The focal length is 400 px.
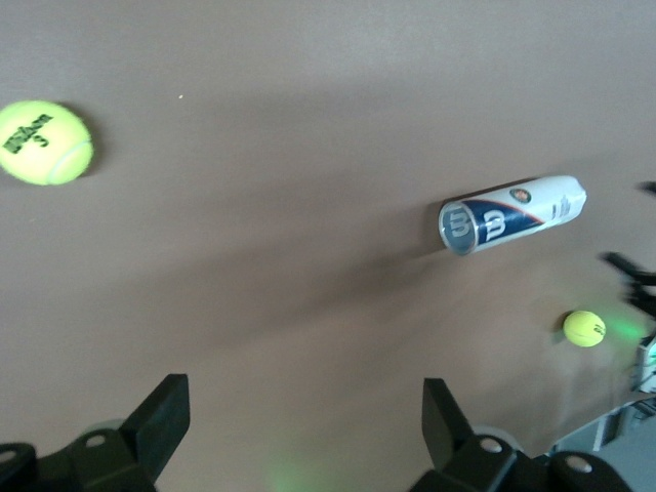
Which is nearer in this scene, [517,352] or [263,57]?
[263,57]

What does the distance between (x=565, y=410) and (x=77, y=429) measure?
949 mm

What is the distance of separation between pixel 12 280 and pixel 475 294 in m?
0.609

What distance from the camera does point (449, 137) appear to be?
0.529 meters

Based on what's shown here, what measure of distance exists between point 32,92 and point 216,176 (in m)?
0.171

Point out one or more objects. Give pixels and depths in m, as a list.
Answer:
- tennis can (513, 212): 0.527 m

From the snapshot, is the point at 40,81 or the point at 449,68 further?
the point at 449,68

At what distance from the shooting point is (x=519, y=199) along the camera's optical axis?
53.7 centimetres

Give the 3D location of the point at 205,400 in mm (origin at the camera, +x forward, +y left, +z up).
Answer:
(515, 164, -195)

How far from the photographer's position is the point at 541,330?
755 millimetres

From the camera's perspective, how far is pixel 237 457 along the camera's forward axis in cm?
56.7

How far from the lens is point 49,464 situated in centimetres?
10.3

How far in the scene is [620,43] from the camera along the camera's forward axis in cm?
59.3

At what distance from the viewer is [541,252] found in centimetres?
68.0

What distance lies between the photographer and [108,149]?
380mm

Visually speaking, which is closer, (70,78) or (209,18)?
(70,78)

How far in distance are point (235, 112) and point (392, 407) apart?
0.516m

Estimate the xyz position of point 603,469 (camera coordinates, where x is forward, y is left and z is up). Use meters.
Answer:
(0.094, -0.065, -0.052)
